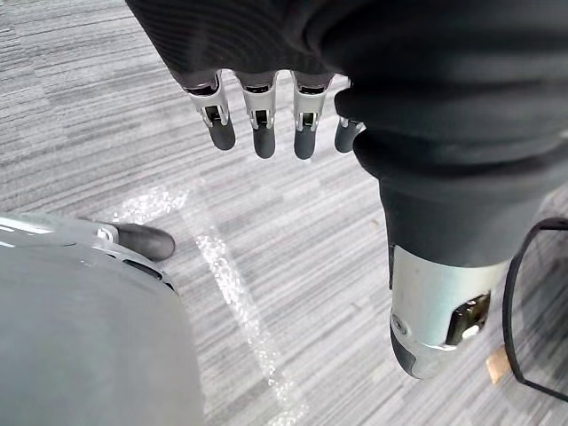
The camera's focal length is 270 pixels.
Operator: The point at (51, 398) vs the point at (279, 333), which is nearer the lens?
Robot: The point at (51, 398).
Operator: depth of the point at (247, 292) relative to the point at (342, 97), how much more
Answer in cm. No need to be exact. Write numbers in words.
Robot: Fifty centimetres.
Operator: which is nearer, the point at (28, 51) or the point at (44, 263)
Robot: The point at (44, 263).
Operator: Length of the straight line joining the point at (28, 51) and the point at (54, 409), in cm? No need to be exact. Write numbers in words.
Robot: Sixty-one centimetres.
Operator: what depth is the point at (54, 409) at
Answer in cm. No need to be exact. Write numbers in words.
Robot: Ten centimetres.
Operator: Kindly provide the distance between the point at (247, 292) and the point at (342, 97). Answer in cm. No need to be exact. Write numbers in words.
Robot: Fifty-four centimetres.
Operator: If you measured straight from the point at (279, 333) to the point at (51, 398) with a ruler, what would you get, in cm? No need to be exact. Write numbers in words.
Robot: Fifty-two centimetres.
